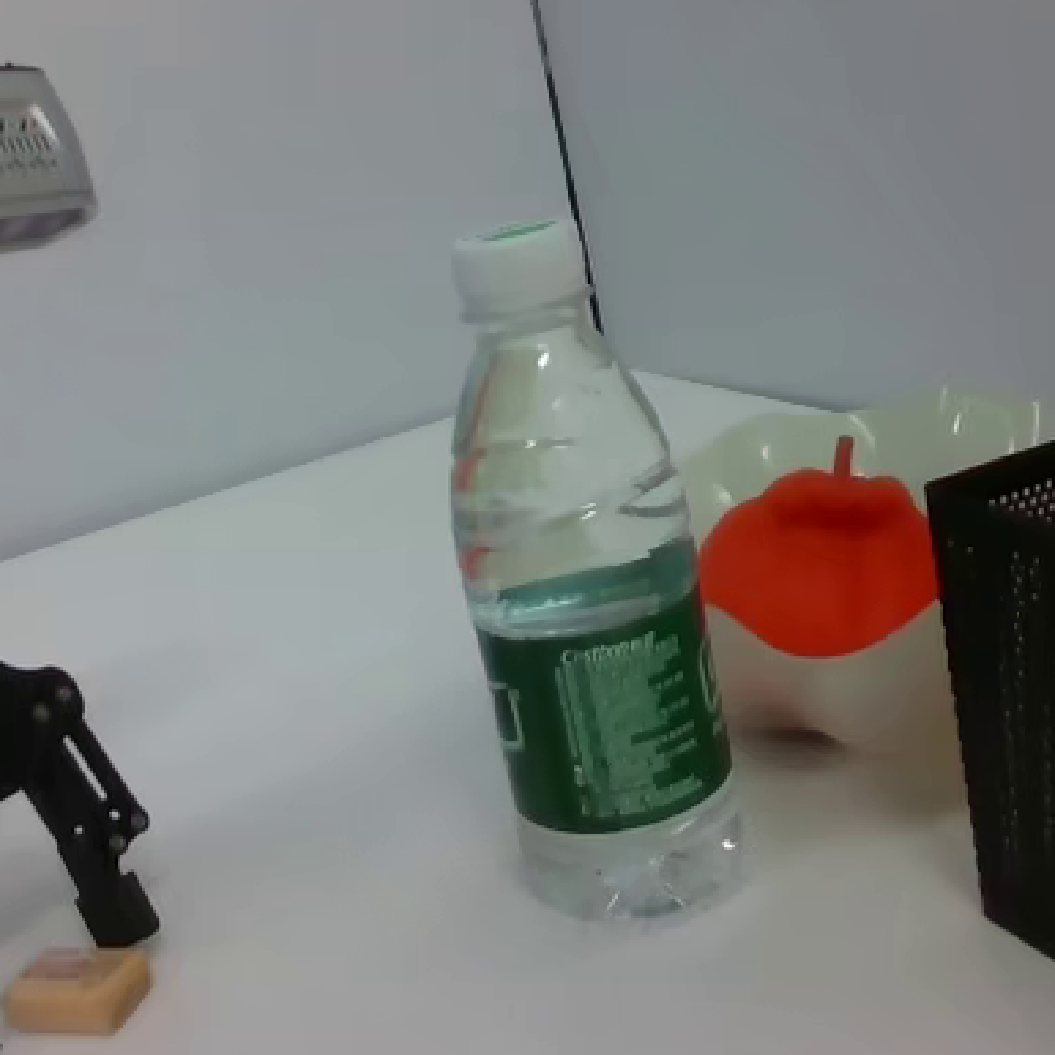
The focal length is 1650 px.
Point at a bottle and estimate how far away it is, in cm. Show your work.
Location: (569, 512)
Edges: (515, 224), (645, 918)
Apparent size = sqrt((645 - 515)^2 + (918 - 224)^2) = 706 px
Actual size ≈ 17.8 cm
Distance = focal length * actual size / apparent size = 1650 * 17.8 / 706 = 41.6 cm
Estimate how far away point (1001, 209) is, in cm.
69.5
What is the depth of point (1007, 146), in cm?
68.3
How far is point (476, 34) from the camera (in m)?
0.95
